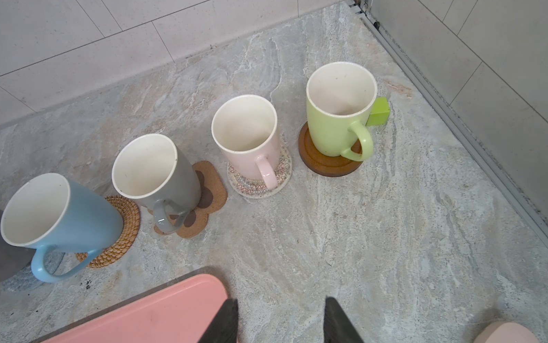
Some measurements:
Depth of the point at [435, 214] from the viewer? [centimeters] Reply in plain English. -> Roughly 31 centimeters from the viewpoint.
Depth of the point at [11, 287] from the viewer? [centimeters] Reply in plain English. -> Roughly 35 centimeters from the viewpoint.
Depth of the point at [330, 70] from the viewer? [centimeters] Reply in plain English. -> Roughly 30 centimeters from the viewpoint.
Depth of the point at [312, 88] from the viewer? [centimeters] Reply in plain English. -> Roughly 30 centimeters from the viewpoint.
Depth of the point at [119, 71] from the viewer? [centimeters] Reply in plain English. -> Roughly 52 centimeters from the viewpoint.
